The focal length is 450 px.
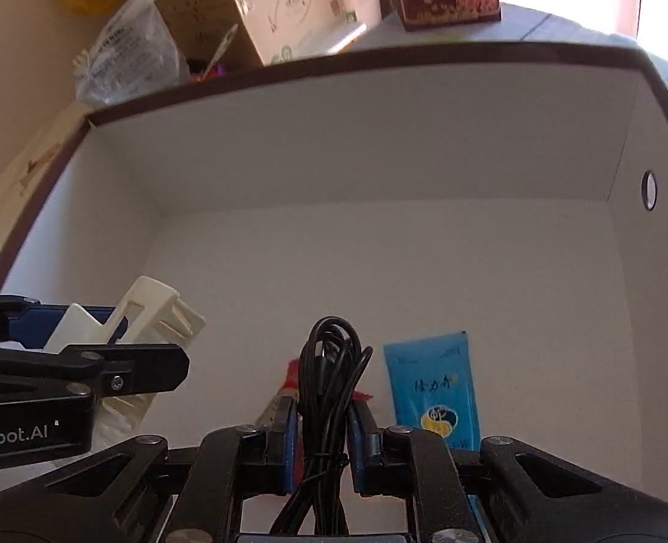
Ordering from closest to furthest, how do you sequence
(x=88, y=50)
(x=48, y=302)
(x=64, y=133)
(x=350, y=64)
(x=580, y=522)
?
(x=580, y=522) < (x=350, y=64) < (x=48, y=302) < (x=88, y=50) < (x=64, y=133)

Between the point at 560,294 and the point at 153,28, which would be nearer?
the point at 560,294

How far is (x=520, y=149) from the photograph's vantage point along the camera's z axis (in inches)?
9.51

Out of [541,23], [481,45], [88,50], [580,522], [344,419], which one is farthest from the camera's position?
[88,50]

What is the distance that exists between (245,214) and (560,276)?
219mm

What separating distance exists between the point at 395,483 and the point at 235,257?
24.0cm

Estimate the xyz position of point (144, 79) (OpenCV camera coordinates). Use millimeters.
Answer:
(-431, -448, 917)

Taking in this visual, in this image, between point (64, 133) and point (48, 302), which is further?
point (64, 133)

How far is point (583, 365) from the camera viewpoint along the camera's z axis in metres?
0.21

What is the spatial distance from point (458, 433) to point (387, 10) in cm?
154.2

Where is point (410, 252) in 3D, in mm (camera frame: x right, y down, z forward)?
(47, -12, 276)

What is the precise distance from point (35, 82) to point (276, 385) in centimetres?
150.4

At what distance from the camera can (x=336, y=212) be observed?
308 mm

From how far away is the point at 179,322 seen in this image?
0.17 m

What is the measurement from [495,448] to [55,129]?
61.56 inches

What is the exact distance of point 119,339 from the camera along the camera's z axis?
0.538 feet

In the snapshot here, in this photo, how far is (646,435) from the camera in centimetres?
17.6

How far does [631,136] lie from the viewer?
0.20 m

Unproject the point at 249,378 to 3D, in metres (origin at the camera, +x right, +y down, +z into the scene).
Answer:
(-0.049, 0.062, 0.257)

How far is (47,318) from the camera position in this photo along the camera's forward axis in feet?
0.56

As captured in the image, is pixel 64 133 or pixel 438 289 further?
pixel 64 133

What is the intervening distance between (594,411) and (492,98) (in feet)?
0.56

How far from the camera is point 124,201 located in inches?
12.20
